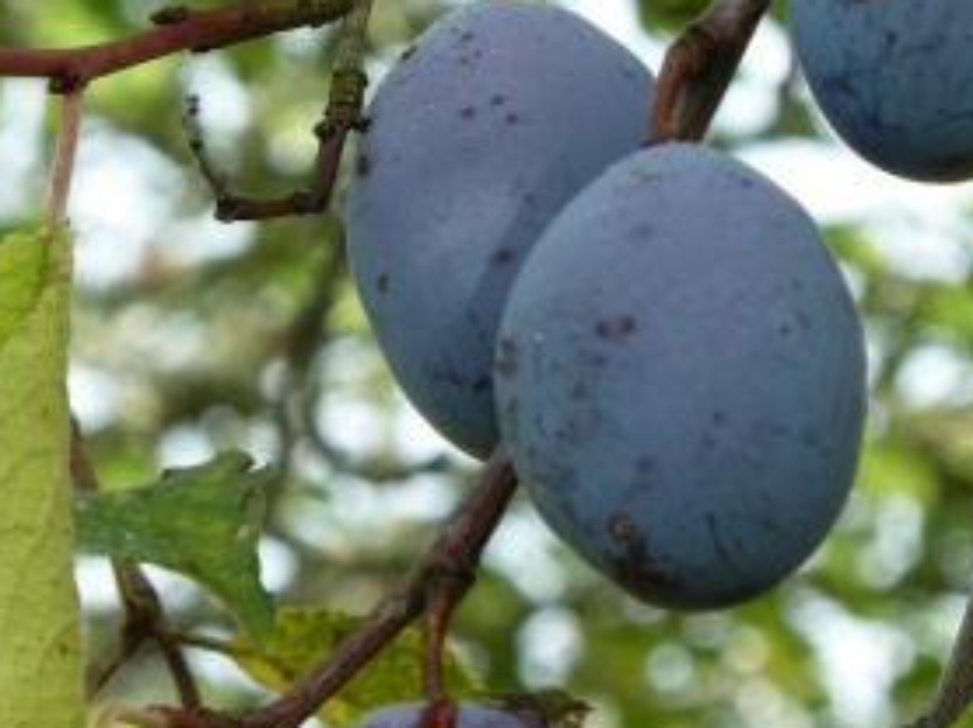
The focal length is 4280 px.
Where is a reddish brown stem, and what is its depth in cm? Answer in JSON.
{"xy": [362, 642], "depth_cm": 41.4}
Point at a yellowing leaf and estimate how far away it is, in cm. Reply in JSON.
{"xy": [19, 544], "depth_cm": 40.6}
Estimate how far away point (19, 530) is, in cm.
40.6
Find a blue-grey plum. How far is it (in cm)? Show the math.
Position in the image: (684, 379)
Endpoints: (666, 145), (705, 603)
Size in pixels = √((705 − 666)² + (603 − 145)²) = 460 px
Real size ≈ 4.2 cm
Depth = focal length × real size / size in pixels = 4280 × 4.2 / 460 = 39.1 cm
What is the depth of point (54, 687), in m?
0.406
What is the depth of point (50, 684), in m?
0.406
